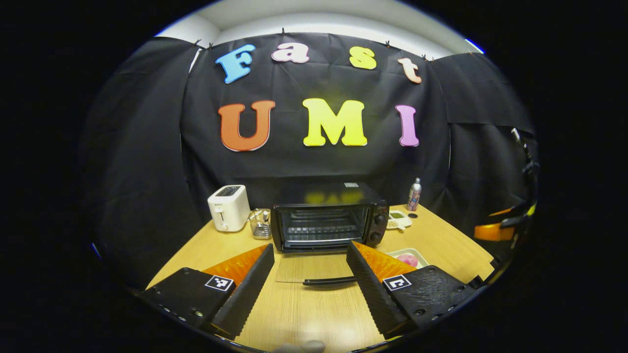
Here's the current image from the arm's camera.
(1) Given 1000 millimeters, is the spot at x=299, y=202 nearer the camera than that? Return JSON.
Solution: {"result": true}
(2) what is distance of the spot at x=397, y=177 to the camera
Give it in mm. Return JSON.
Solution: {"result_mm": 812}
(3) What's the depth to the spot at x=440, y=204? Give it in mm. Return JSON.
Solution: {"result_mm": 816}
